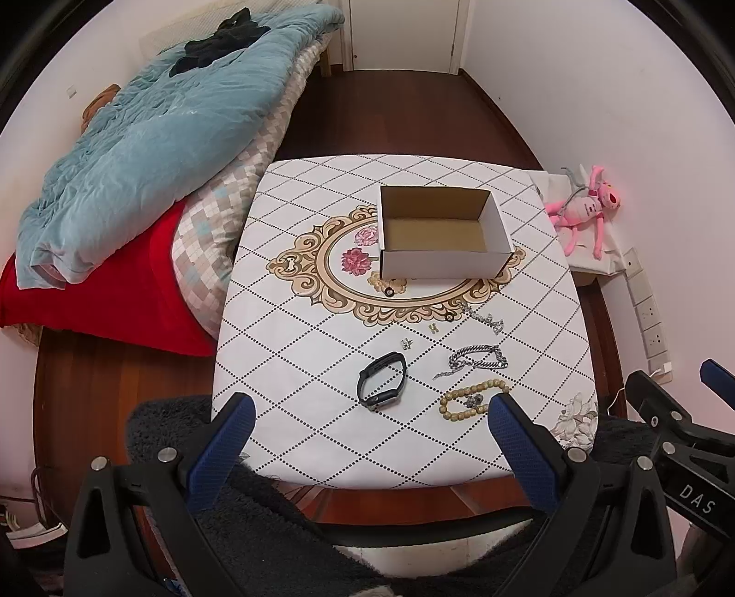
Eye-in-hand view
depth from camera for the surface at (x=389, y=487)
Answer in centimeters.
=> 28.5
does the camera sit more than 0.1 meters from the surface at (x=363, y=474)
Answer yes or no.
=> Yes.
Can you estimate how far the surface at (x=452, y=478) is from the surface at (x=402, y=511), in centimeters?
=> 46.2
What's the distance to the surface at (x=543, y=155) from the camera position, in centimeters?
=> 102.2
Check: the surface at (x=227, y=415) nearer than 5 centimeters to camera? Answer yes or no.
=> No.
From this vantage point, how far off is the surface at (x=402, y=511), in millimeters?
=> 590
